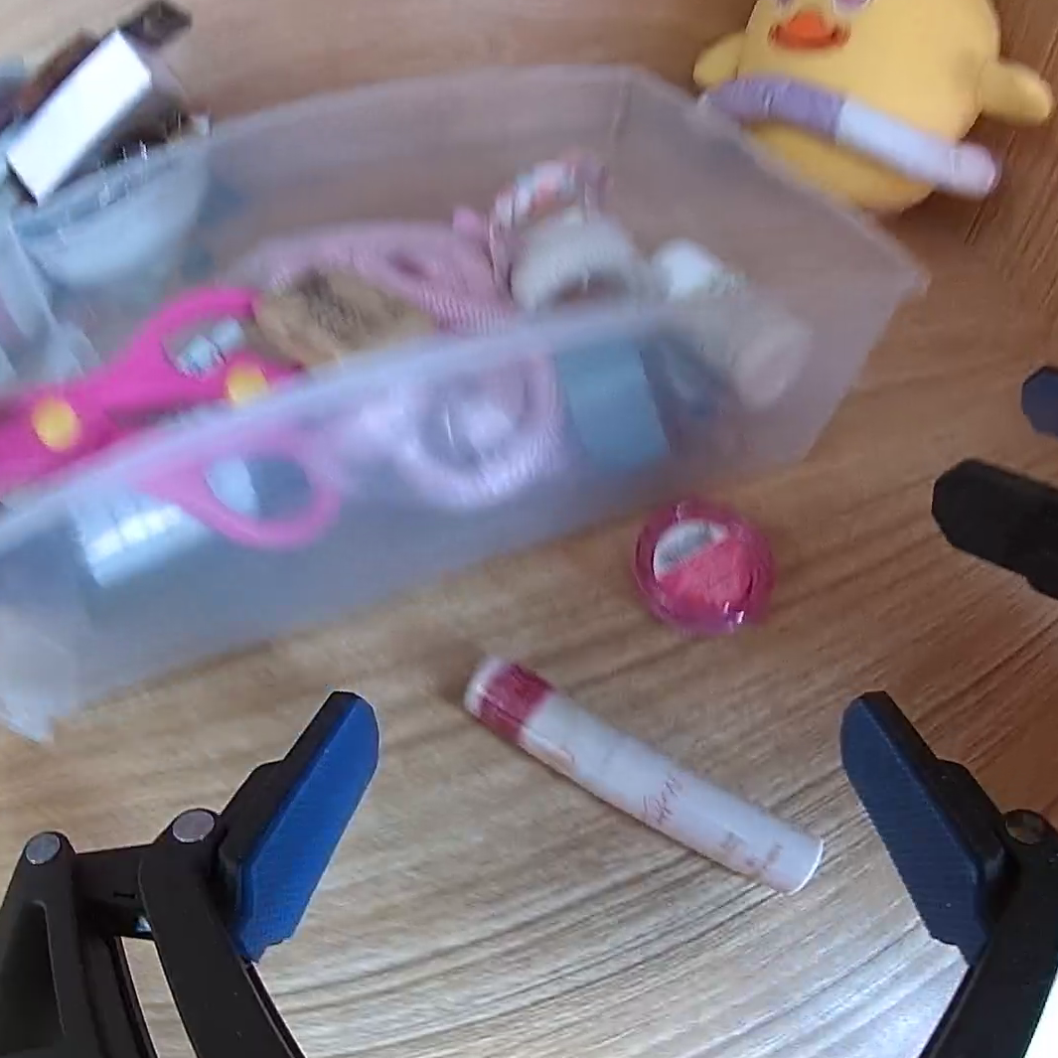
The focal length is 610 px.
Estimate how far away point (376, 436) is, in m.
0.097
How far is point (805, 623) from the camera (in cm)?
15.7
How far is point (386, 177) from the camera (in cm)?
19.2
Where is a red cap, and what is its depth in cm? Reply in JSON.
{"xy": [641, 775], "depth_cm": 11.7}
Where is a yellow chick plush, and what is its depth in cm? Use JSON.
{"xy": [869, 79], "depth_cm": 20.6}
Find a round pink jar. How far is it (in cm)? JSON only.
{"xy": [702, 566], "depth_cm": 15.0}
